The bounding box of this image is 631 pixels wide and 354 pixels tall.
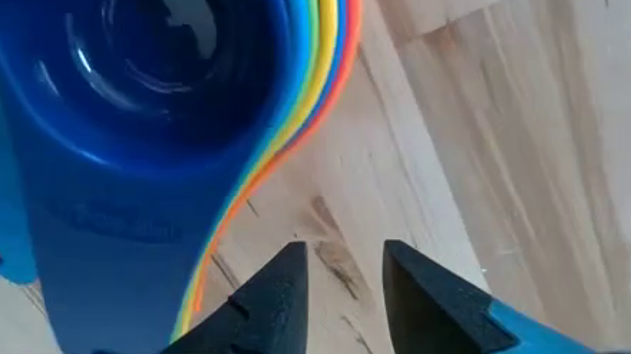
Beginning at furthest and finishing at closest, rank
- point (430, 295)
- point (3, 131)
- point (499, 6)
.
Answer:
1. point (499, 6)
2. point (3, 131)
3. point (430, 295)

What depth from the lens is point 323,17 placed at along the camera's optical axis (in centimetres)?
8.5

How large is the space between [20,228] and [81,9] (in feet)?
0.203

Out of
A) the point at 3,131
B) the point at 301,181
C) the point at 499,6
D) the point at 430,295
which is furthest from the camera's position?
the point at 301,181

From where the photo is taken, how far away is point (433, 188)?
0.567ft

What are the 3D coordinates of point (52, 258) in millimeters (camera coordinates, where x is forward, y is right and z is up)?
(104, -60, -19)

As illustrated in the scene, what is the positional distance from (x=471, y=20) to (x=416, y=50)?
0.062 ft

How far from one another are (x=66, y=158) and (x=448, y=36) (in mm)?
117

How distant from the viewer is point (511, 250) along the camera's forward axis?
0.183 meters

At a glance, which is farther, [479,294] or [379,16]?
[379,16]

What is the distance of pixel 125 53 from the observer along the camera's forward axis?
0.310 feet

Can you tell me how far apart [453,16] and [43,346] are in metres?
0.225

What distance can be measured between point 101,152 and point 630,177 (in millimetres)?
174

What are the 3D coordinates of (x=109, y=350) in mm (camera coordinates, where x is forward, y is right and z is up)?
(125, -56, -47)

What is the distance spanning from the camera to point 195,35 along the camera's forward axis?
9.4 cm

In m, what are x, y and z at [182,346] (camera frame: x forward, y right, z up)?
(0.060, -0.017, -0.022)

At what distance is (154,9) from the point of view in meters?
0.092

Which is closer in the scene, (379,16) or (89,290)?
(89,290)

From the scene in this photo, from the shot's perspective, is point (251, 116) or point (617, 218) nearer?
point (251, 116)

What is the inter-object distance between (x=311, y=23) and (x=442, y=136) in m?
0.094

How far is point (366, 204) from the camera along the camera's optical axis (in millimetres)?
177

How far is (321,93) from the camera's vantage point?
0.320 feet

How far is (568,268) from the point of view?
0.186 metres
